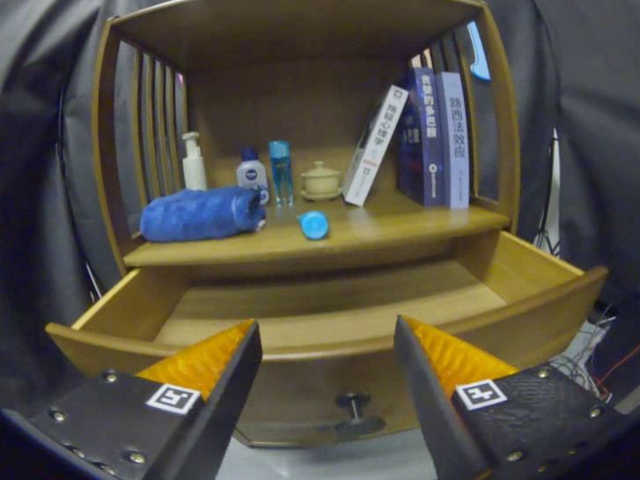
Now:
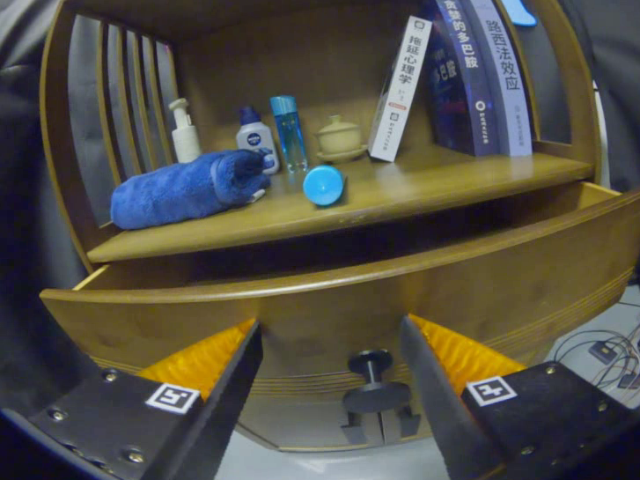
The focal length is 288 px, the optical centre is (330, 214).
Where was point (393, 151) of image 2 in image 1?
[362, 198]
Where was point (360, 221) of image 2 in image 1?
[338, 251]
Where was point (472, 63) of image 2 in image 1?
[432, 133]
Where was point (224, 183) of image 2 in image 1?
[241, 216]
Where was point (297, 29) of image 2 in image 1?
[297, 79]
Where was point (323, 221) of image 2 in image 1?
[312, 250]
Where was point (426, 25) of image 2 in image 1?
[403, 94]
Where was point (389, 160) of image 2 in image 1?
[359, 205]
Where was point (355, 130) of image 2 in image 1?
[334, 177]
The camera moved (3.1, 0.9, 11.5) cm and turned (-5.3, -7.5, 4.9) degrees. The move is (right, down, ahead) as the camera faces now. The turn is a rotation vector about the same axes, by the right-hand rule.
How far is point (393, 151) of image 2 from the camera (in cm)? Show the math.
In image 1: (362, 198)
Lens distortion: too large to triangulate
Estimated depth ≈ 37.4 cm
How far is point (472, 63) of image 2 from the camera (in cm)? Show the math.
In image 1: (432, 133)
Lens distortion: too large to triangulate
Estimated depth ≈ 27.7 cm
